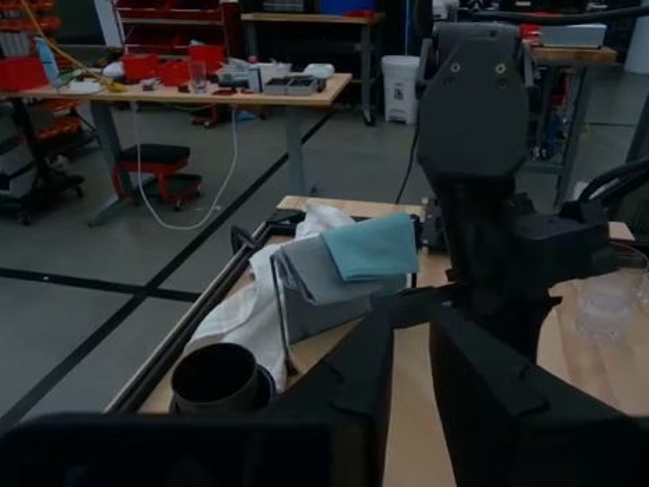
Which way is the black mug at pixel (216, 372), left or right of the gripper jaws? Should be left.
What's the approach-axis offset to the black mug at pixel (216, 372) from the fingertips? Around 28.9 centimetres forward.
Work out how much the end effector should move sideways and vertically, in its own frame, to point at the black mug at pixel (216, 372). Shift 17.6 centimetres left and 21.6 centimetres down.
